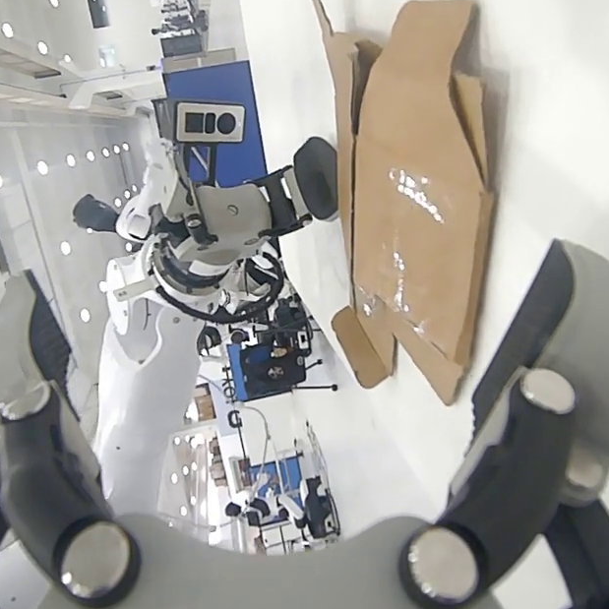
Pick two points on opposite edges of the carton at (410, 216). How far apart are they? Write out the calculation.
Actual size ~ 16.6 cm
Edges: (398, 15), (419, 367)
Apparent size = sqrt((419 - 398)**2 + (367 - 15)**2) = 353 px
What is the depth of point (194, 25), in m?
5.76
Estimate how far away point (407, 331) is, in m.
0.25
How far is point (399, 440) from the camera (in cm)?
31.3
